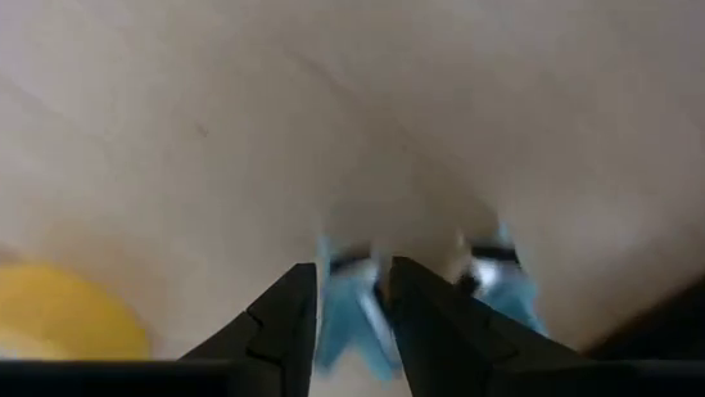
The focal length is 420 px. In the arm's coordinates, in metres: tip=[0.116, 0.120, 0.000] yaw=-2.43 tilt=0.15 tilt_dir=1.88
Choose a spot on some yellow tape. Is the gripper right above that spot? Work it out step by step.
Yellow tape: pixel (16, 316)
Going straight down, the gripper lands at: (352, 264)
Gap right in the image ≈ -0.087 m
Gap up in the image ≈ -0.009 m
Image right, in the arm's axes = (cos(yaw), sin(yaw)) = (cos(-2.43), sin(-2.43)) = (-0.757, -0.653)
Image up, in the arm's axes = (-sin(yaw), cos(yaw)) = (0.653, -0.757)
Move = gap right * image right + gap up * image up = -0.087 * (-0.757, -0.653) + (-0.009) * (0.653, -0.757) = (0.060, 0.064) m
Target = tip + move = (0.116, 0.120) + (0.060, 0.064) = (0.176, 0.184) m
Distance to move = sqrt(0.060^2 + 0.064^2) = 0.088 m
Lined up (within 0.02 m)? 0.088 >= 0.02, so no
